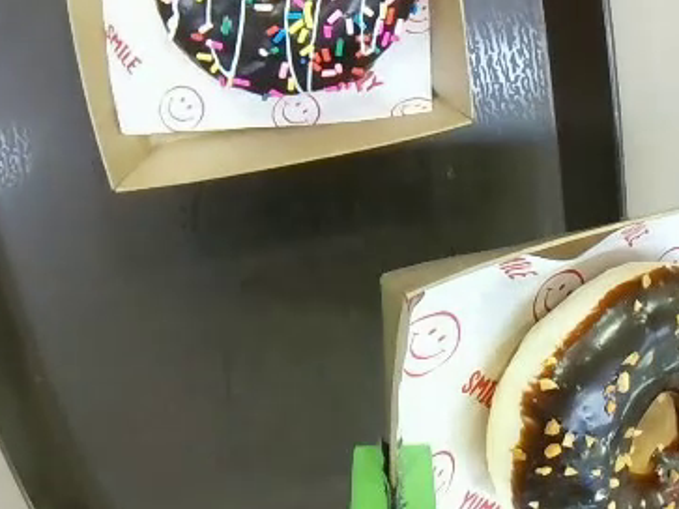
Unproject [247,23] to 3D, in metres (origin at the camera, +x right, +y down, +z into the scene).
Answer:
(-0.031, -0.075, 0.213)

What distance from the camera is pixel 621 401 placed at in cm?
15.0

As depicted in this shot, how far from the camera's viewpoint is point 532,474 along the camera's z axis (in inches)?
5.98

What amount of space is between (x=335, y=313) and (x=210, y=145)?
0.09m

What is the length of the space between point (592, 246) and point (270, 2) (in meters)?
0.13

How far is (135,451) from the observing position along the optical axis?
1.015ft

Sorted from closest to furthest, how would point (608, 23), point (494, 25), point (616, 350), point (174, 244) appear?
point (616, 350)
point (608, 23)
point (494, 25)
point (174, 244)

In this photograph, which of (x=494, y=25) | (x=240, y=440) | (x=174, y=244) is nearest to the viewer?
(x=494, y=25)

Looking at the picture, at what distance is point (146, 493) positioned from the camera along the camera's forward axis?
317 millimetres

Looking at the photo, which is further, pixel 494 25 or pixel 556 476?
pixel 494 25

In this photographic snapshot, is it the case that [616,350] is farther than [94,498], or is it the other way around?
[94,498]

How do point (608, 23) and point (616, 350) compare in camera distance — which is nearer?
point (616, 350)

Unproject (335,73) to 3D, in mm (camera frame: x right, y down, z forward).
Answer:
(-2, -61, 223)

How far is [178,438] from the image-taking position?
12.09 inches

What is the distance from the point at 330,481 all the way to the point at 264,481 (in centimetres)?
3.2

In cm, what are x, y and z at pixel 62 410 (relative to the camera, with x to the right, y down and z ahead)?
(-13.5, 7.3, 30.3)

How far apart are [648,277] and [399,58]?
13.3cm

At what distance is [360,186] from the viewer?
27.1 cm

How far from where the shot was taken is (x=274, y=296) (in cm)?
28.5

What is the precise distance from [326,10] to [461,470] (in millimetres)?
146

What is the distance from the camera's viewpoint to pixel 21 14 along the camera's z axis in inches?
9.79

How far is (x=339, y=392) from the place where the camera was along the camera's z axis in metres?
0.30

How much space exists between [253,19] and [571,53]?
12.6cm
